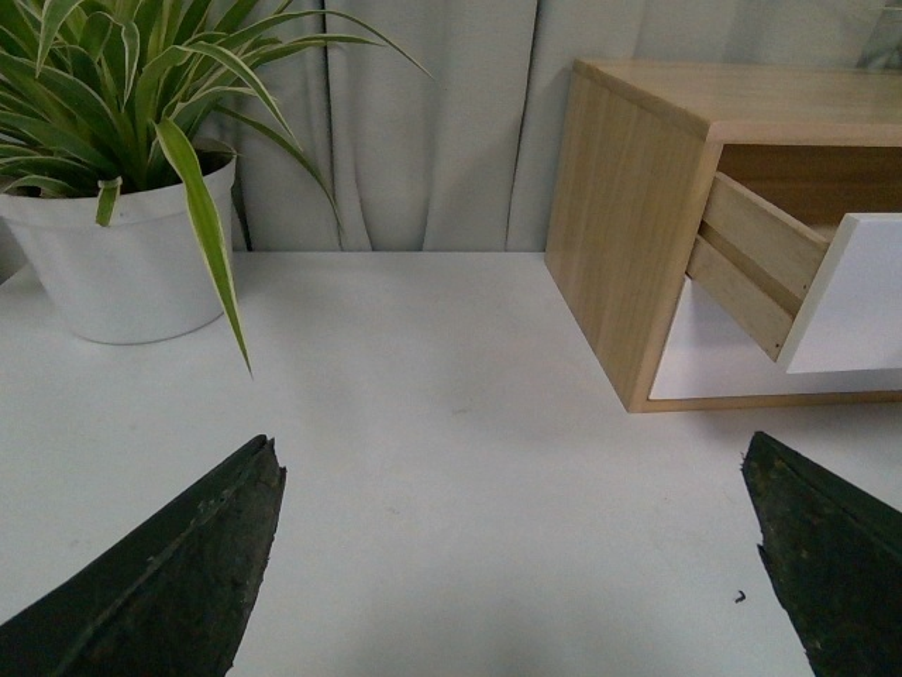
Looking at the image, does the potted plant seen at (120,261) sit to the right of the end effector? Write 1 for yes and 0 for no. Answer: 0
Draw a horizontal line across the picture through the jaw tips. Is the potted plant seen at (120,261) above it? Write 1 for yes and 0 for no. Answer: 1
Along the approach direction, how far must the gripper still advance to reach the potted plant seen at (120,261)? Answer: 0.311 metres
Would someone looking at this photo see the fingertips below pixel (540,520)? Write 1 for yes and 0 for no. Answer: 0
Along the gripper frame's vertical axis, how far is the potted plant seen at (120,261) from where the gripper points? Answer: 0.085 metres down
